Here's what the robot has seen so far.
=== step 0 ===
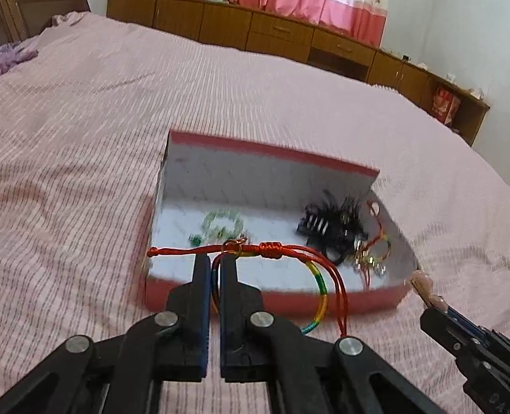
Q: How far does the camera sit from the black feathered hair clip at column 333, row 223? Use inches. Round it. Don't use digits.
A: thirteen inches
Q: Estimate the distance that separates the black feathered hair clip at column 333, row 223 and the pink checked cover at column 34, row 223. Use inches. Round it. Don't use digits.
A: thirteen inches
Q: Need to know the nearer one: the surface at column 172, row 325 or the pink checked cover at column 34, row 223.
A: the surface at column 172, row 325
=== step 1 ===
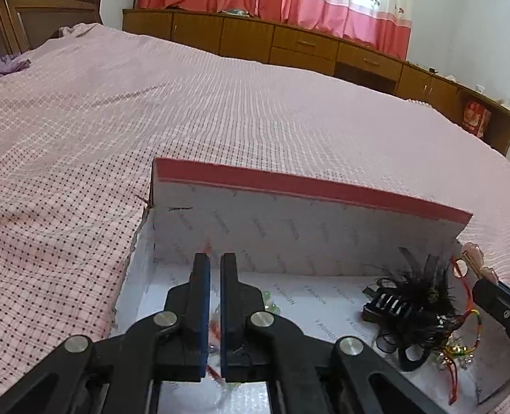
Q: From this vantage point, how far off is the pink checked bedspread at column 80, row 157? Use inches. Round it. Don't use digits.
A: eleven inches
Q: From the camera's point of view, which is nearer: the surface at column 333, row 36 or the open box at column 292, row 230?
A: the open box at column 292, row 230
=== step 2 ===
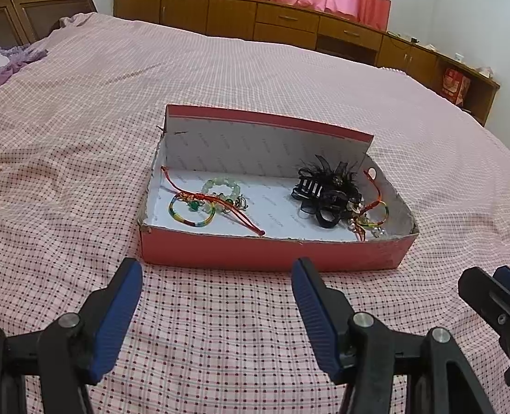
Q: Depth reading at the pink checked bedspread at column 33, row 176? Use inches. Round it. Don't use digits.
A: eleven inches
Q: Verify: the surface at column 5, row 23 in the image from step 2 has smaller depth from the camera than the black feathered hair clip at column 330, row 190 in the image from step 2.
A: no
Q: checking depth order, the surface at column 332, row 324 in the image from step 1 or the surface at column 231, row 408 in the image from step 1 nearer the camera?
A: the surface at column 231, row 408 in the image from step 1
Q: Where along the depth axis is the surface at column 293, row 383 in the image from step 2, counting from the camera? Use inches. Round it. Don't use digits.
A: seven inches
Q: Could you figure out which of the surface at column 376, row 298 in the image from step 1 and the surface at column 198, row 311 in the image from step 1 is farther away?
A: the surface at column 376, row 298 in the image from step 1
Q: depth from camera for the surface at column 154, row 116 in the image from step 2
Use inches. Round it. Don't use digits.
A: seventeen inches
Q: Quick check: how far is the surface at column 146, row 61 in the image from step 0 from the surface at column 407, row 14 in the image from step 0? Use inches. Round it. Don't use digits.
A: one hundred ten inches
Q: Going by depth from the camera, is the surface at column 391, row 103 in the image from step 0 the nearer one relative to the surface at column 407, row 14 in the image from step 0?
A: yes
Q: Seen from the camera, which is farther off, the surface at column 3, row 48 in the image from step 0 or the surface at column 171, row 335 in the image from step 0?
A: the surface at column 3, row 48 in the image from step 0
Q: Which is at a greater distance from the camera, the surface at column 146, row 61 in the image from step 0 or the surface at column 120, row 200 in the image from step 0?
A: the surface at column 146, row 61 in the image from step 0
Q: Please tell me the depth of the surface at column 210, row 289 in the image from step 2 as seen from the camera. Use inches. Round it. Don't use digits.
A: nine inches
